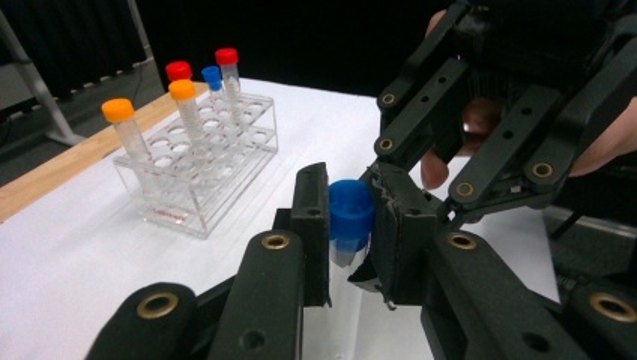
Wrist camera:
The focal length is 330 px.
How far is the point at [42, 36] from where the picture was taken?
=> 176.4 cm.
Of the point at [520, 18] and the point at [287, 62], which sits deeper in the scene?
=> The point at [287, 62].
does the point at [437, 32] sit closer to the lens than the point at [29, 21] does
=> Yes.
